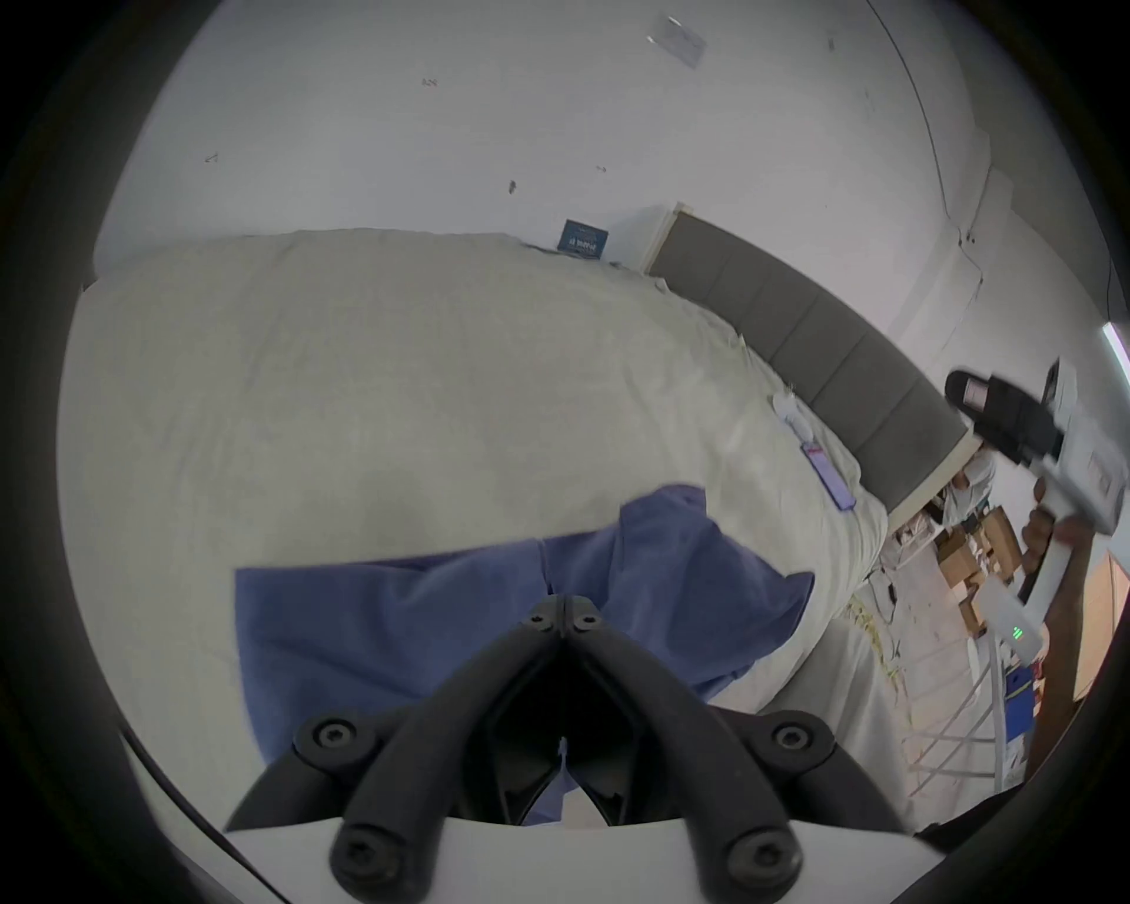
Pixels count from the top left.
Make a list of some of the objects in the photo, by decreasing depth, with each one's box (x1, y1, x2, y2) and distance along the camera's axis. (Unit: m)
1. dark blue box: [557, 220, 609, 260]; 1.047 m
2. blue folded cloth: [235, 485, 814, 762]; 0.158 m

